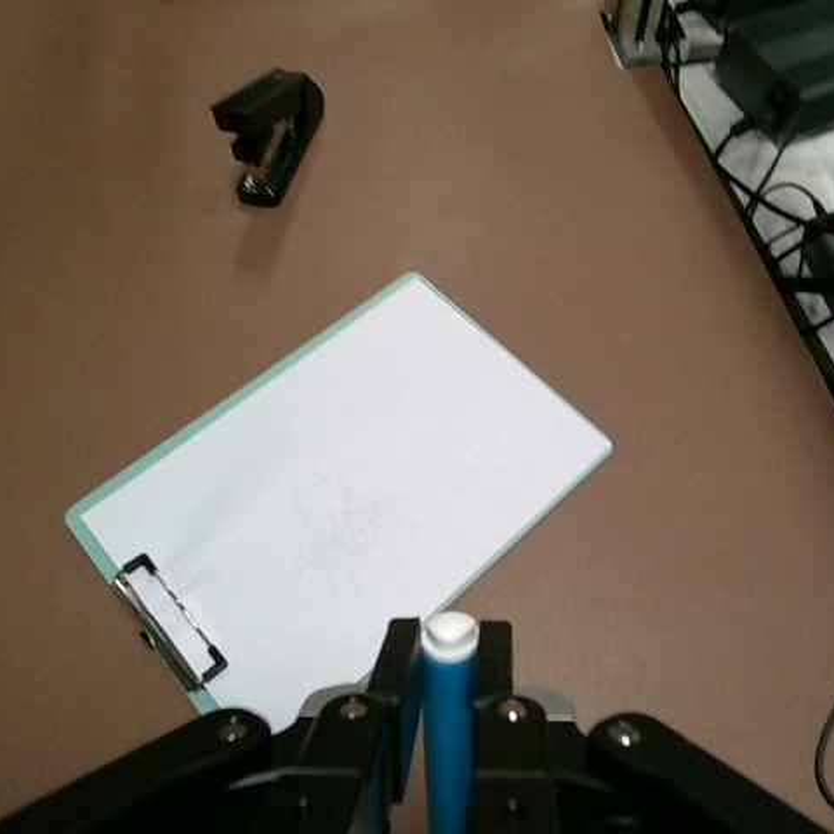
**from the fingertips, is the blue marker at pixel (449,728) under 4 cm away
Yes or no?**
yes

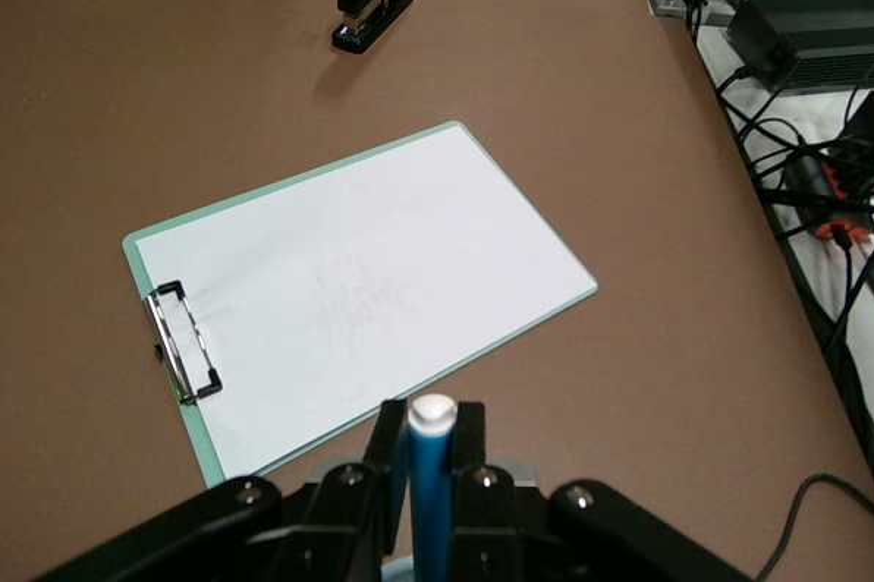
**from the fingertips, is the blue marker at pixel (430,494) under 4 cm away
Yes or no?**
yes

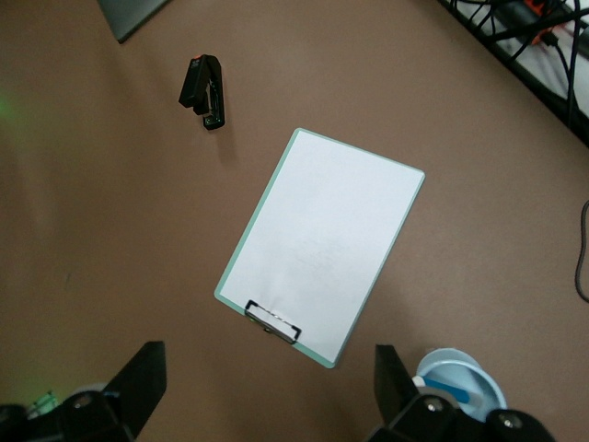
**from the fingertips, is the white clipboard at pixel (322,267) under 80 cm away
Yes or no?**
yes

